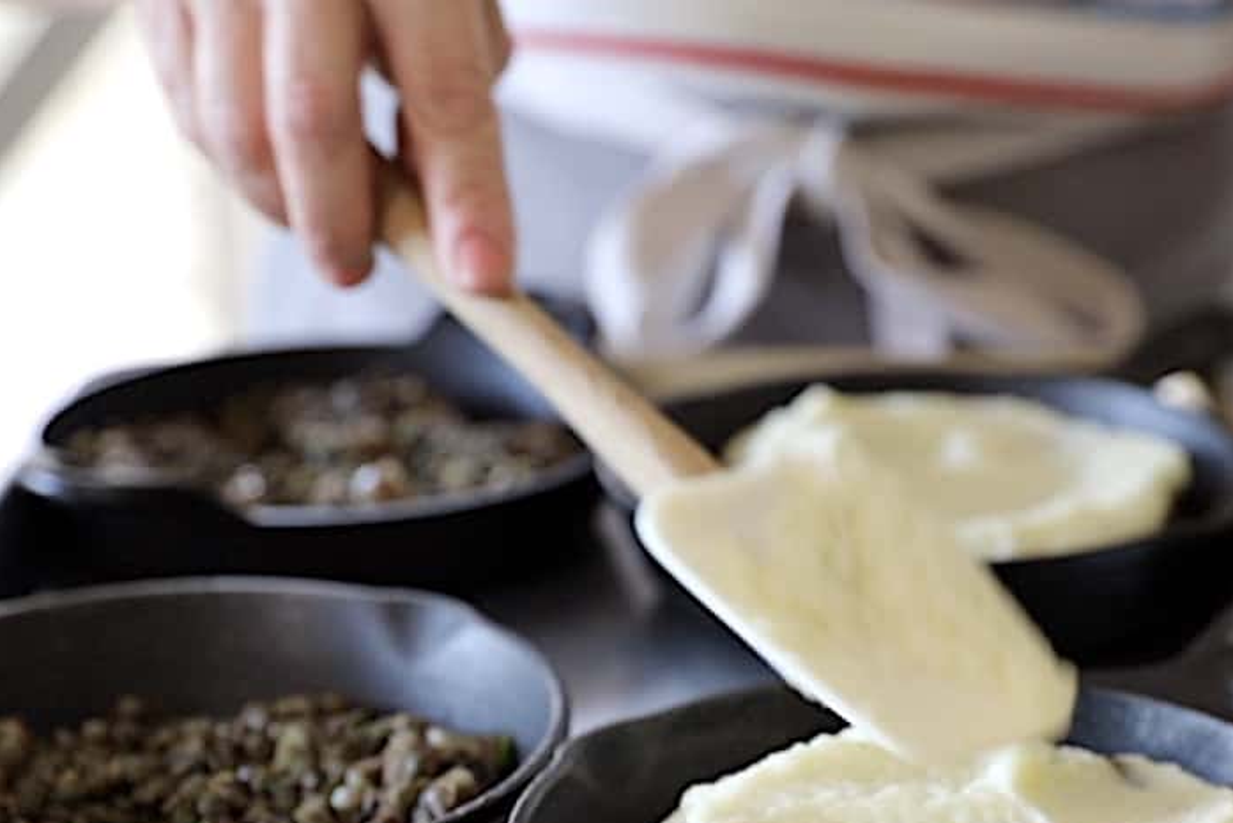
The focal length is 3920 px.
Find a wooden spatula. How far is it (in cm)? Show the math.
Location: (795, 551)
Edges: (381, 232), (1055, 735)
Apparent size = sqrt((1055 - 381)^2 + (735 - 232)^2) = 841 px
Actual size: about 17.3 cm
Distance from the camera = focal length * actual size / apparent size = 3920 * 17.3 / 841 = 80.6 cm
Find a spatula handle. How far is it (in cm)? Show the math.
Location: (549, 358)
Edges: (379, 204), (689, 476)
Apparent size = sqrt((689 - 379)^2 + (476 - 204)^2) = 412 px
Actual size: about 9.0 cm
Distance from the camera = focal length * actual size / apparent size = 3920 * 9.0 / 412 = 85.6 cm
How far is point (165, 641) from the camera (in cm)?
86.7
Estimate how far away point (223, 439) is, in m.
1.038
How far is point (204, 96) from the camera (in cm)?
86.5
